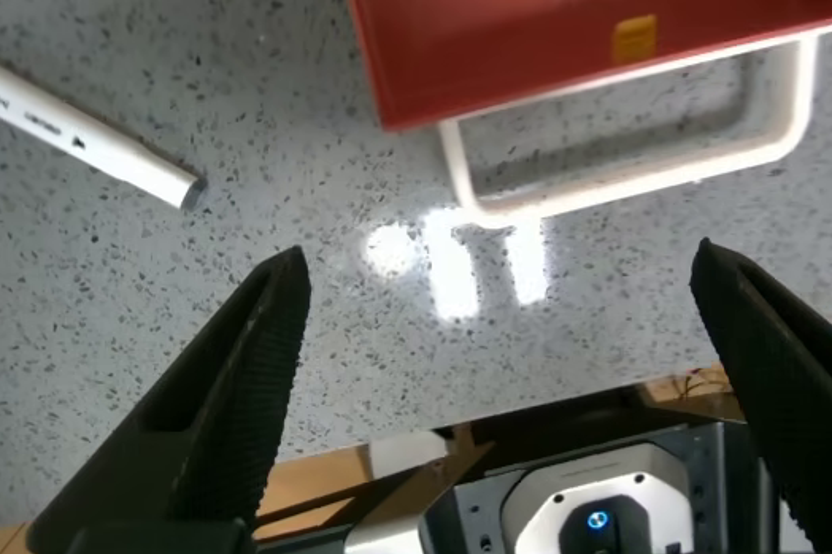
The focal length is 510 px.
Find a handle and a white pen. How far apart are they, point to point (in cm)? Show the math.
Handle: at (629, 173), depth ≈ 21.2 cm
White pen: at (80, 129), depth ≈ 19.3 cm
Difference across the image ≈ 21.5 cm
Depth difference = 21.2 − 19.3 = 1.9 cm
Distance = √(difference across the image² + depth difference²) = √(21.5² + 1.9²) = 21.6 cm
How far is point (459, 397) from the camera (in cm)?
27.9
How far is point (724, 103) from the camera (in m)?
0.24
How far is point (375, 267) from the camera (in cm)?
24.4
